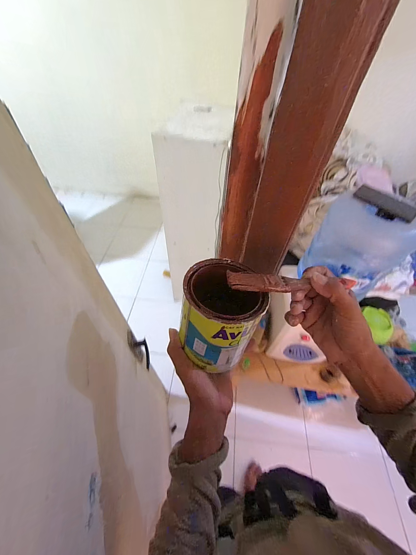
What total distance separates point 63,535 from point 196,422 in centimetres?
16.1

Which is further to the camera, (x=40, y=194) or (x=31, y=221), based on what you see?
(x=40, y=194)

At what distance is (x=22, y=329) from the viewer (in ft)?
0.697

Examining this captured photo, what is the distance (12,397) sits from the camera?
0.185 metres

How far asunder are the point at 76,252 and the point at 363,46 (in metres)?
0.412

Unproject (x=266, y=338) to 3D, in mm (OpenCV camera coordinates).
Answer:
(302, 317, 1181)

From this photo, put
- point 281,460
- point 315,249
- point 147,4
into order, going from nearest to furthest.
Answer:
point 315,249 < point 281,460 < point 147,4

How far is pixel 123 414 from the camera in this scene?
0.472 metres

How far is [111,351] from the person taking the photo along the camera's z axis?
0.455 m

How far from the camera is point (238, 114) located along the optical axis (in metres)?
0.251

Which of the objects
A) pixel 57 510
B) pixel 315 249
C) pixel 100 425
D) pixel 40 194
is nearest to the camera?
pixel 57 510

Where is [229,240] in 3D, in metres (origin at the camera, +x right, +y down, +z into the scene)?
(0.037, -0.064, 0.399)

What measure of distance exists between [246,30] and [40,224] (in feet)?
0.956

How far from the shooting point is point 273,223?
343 mm

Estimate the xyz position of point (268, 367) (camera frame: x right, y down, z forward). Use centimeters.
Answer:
(32.3, 47.6, 120.7)

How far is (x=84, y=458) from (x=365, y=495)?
159.7 cm

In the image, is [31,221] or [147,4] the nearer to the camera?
[31,221]

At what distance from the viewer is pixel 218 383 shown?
32.3cm

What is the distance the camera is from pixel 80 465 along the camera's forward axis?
0.278 metres

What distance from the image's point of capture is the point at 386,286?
123.1 cm

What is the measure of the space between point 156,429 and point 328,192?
4.647ft

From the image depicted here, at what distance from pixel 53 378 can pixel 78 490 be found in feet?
0.454
